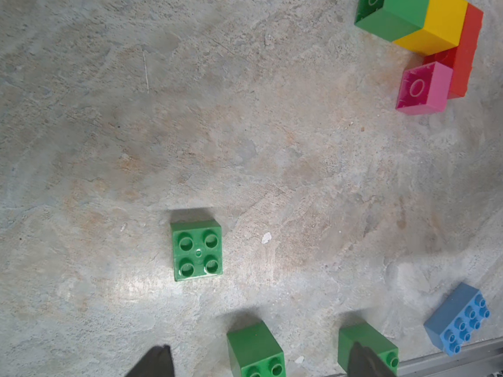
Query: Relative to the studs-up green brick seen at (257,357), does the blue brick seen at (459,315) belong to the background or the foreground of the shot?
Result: the background
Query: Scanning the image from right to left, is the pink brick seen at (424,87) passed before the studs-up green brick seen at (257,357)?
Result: yes
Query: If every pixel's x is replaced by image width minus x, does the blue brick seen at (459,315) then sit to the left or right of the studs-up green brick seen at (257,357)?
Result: left
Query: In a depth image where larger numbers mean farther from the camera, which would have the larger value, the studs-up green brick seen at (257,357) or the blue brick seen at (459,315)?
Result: the blue brick
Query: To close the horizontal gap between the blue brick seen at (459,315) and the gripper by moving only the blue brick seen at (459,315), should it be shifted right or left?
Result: left
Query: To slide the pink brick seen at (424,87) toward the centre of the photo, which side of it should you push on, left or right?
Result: right
